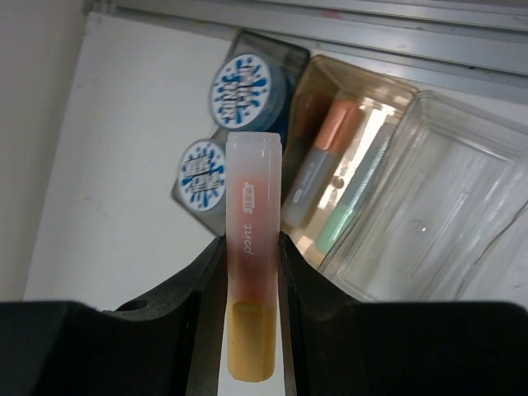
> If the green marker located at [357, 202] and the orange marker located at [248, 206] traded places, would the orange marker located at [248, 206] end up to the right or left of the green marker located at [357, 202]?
Right
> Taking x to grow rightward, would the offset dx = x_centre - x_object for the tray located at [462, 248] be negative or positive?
Negative
